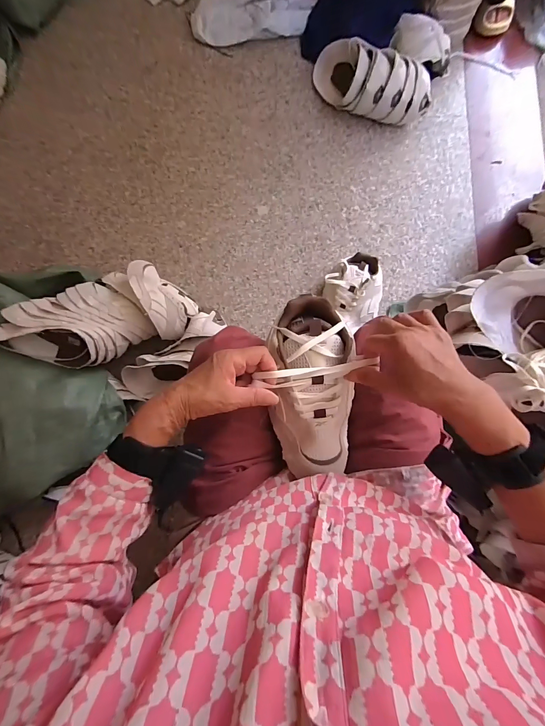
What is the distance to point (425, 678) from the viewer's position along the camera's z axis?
0.532ft

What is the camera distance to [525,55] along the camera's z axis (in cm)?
100.3

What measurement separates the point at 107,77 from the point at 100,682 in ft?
4.851

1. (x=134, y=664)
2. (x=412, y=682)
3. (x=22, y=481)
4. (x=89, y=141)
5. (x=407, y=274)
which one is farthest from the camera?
(x=89, y=141)

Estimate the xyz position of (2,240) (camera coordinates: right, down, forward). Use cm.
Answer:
(-82.4, -37.3, 92.4)

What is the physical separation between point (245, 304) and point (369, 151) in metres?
0.627

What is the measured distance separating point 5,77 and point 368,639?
1.655 meters

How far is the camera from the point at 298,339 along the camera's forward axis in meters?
0.387

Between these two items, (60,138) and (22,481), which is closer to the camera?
(22,481)

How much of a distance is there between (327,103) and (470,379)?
1.079 metres

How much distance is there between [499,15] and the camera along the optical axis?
3.159 feet

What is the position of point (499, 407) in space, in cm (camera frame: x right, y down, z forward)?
(21.2, 4.1, 28.3)

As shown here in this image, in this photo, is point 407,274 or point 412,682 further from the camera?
point 407,274

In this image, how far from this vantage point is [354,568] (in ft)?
0.770

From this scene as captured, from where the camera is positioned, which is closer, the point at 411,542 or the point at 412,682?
the point at 412,682

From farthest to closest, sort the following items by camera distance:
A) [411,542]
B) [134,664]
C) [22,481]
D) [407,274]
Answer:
[407,274] > [22,481] > [411,542] > [134,664]

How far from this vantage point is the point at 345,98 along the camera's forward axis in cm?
90.7

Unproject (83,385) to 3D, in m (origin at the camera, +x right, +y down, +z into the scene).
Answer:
(-0.448, 0.053, 0.717)

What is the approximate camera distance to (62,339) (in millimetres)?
745

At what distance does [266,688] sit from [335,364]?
29.1 centimetres

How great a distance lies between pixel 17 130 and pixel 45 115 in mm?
102

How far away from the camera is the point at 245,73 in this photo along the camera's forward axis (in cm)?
99.7

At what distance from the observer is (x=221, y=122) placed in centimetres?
97.2
